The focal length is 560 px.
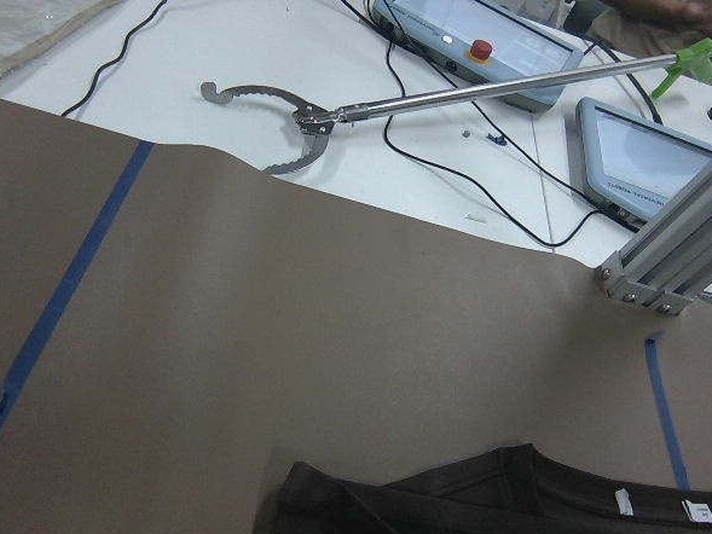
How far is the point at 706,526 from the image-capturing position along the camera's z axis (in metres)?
0.34

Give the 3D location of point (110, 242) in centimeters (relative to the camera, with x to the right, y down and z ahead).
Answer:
(-15.2, -1.5, 35.0)

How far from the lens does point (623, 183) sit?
708 millimetres

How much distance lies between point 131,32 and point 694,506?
70.4cm

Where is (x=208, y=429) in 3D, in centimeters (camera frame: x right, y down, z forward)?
(-7.7, 8.5, 29.7)

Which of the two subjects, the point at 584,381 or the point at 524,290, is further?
the point at 524,290

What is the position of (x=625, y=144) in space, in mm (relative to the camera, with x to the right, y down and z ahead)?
(373, -170, 773)

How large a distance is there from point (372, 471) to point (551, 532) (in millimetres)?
108

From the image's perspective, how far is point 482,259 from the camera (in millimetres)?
435

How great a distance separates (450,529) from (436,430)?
0.181ft

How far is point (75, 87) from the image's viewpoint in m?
0.57

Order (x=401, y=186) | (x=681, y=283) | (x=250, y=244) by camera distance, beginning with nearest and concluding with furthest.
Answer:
(x=250, y=244), (x=681, y=283), (x=401, y=186)

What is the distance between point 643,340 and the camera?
1.411 ft

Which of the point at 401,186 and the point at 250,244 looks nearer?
the point at 250,244

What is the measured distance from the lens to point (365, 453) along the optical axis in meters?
0.31

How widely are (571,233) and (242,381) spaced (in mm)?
474

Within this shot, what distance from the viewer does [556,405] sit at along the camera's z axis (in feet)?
1.22

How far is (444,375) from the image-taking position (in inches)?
14.18

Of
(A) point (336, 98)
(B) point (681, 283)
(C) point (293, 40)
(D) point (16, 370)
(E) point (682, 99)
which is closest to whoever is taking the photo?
(D) point (16, 370)

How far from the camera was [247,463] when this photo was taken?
29.2 centimetres

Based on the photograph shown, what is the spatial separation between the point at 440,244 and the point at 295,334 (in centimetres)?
14.6

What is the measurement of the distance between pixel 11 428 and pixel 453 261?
0.971 ft

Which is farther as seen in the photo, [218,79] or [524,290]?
[218,79]
